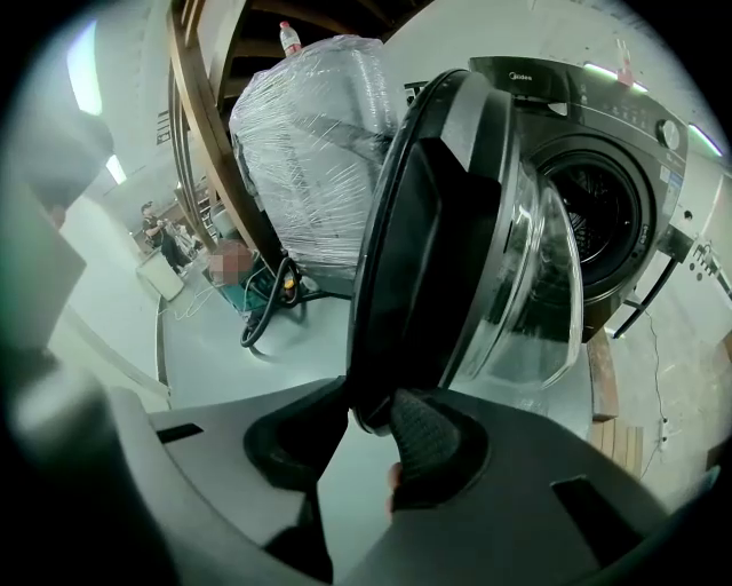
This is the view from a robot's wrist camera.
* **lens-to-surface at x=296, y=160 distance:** 18.7 inches
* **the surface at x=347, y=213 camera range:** 22.3 inches
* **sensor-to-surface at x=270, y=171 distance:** 21.0 inches
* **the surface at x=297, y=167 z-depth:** 19.3 inches
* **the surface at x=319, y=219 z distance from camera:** 24.2 inches
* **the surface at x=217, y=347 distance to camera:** 35.6 inches
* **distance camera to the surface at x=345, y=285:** 32.9 inches
